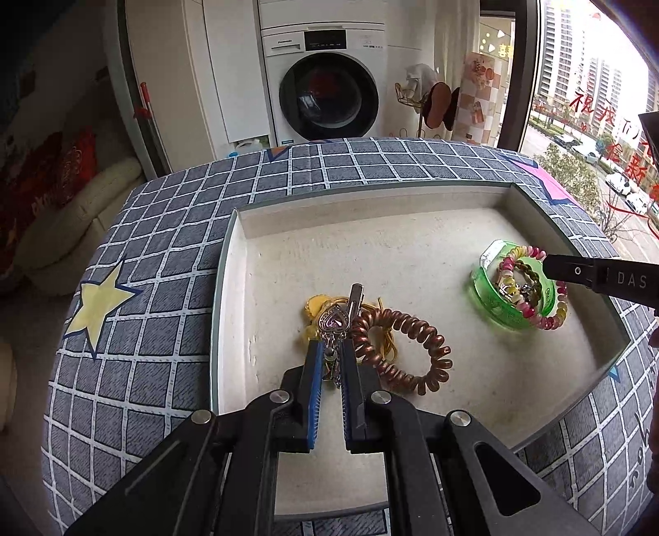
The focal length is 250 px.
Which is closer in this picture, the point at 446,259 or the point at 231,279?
the point at 231,279

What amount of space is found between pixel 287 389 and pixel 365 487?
76 mm

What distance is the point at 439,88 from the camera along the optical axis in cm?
79.9

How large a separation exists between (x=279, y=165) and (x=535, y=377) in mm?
361

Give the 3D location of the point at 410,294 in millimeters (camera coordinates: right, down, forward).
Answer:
(54, 8, 170)

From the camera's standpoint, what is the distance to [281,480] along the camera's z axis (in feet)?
0.334

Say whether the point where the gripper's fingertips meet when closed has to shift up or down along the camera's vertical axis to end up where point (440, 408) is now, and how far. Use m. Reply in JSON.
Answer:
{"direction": "down", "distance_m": 0.036}

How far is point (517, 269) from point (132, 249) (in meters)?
0.401

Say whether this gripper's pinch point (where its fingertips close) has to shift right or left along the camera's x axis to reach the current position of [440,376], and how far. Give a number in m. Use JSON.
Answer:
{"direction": "right", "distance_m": 0.056}

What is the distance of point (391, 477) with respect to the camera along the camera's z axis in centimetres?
4.6

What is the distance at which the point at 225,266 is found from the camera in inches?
6.15

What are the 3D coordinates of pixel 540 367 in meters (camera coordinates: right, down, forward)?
(0.144, 0.059, 0.124)

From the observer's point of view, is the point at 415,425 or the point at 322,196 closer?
the point at 415,425

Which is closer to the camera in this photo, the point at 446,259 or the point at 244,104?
the point at 446,259

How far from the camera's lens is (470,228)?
0.213 m

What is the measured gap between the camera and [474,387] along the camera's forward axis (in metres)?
0.125

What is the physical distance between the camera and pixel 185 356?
151mm

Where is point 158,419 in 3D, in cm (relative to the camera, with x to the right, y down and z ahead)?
(-11.4, 9.1, 12.0)

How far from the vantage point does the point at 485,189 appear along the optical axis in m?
0.218

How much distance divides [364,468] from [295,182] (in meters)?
0.284

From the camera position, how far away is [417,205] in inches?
8.72

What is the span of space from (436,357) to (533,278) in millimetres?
127

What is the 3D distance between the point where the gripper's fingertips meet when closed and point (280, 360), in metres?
0.037

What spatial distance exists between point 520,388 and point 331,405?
0.397 ft

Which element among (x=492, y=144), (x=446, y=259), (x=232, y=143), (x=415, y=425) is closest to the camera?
(x=415, y=425)

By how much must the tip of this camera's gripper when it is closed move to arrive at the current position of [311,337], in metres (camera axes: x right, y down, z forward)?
(-0.012, -0.002, 0.015)

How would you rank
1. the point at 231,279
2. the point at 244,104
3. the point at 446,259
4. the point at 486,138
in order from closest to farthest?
1. the point at 231,279
2. the point at 446,259
3. the point at 486,138
4. the point at 244,104
